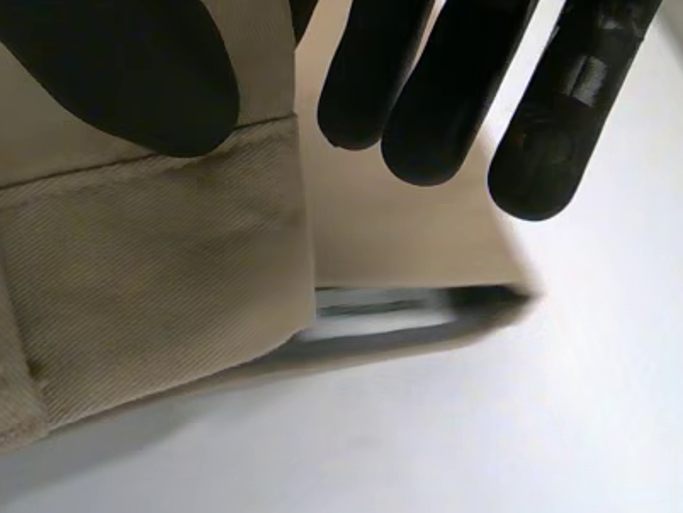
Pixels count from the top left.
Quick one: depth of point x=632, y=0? 110 millimeters
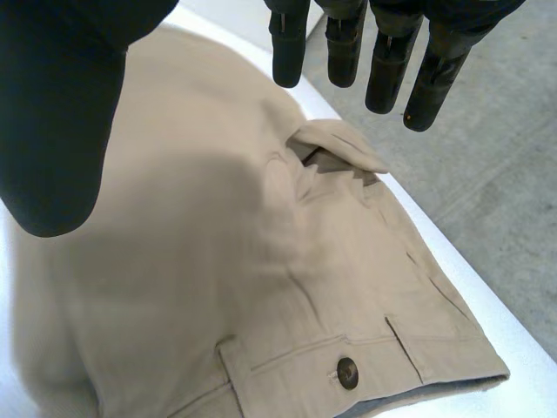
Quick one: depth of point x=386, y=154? 730 millimeters
